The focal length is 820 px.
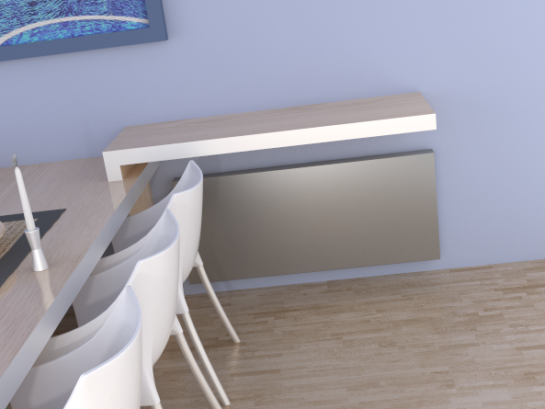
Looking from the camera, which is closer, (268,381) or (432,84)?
(268,381)

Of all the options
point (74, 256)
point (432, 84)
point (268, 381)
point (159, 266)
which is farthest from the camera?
point (432, 84)

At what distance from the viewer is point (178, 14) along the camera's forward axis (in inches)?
137

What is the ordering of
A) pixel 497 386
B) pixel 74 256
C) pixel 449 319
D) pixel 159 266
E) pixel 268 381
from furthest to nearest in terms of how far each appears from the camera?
1. pixel 449 319
2. pixel 268 381
3. pixel 497 386
4. pixel 74 256
5. pixel 159 266

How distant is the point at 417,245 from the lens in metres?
3.68

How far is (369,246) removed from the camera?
145 inches

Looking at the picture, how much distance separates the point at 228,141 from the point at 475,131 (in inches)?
45.0

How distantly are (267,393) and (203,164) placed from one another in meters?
1.18

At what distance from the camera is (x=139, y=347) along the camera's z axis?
1782mm

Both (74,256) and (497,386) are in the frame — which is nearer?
(74,256)

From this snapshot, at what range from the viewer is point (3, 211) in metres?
3.02

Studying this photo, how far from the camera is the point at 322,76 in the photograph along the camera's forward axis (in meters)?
3.54

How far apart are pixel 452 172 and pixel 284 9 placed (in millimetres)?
1029

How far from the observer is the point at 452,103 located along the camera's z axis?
356 cm

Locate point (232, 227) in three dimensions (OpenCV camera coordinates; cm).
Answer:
(-18, 10, 369)

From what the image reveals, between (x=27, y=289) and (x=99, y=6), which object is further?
(x=99, y=6)

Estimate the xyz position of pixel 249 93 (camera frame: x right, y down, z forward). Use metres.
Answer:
(-0.10, -0.48, 3.58)

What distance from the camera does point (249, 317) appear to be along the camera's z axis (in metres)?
3.56

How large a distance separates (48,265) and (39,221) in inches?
18.6

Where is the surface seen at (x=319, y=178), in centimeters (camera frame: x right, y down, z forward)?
(21, -11, 360)

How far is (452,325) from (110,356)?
1.66 metres

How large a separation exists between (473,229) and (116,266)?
5.96ft

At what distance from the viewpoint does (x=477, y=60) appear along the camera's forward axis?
3498mm
